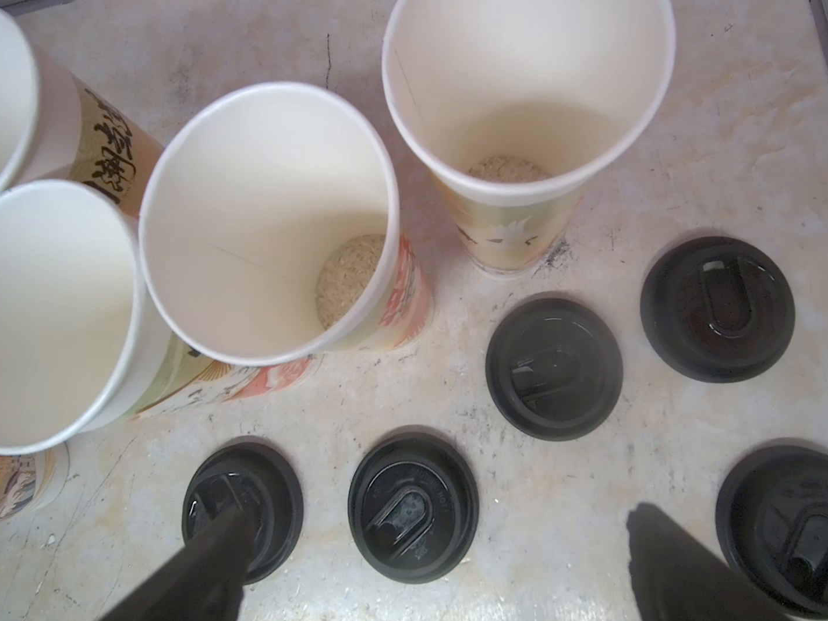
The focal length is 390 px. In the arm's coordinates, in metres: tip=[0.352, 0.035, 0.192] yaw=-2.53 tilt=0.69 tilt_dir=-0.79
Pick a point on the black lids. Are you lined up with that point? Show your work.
Black lids: at (554, 367)
Spot straight below the gripper: (471, 456)
Error right in the image ~ 0.056 m
Error up in the image ~ 0.056 m
Image right, in the arm's axes = (cos(yaw), sin(yaw)) = (cos(-2.53), sin(-2.53)) = (-0.819, -0.574)
Image up, in the arm's axes = (-sin(yaw), cos(yaw)) = (0.574, -0.819)
Move = error right * image right + error up * image up = 0.056 * (-0.819, -0.574) + 0.056 * (0.574, -0.819) = (-0.014, -0.078) m
Goal = tip + move = (0.352, 0.035) + (-0.014, -0.078) = (0.338, -0.043) m
Length of the move = sqrt((-0.014)**2 + (-0.078)**2) = 0.079 m
Lined up (within 0.02 m)? 0.079 >= 0.02, so no
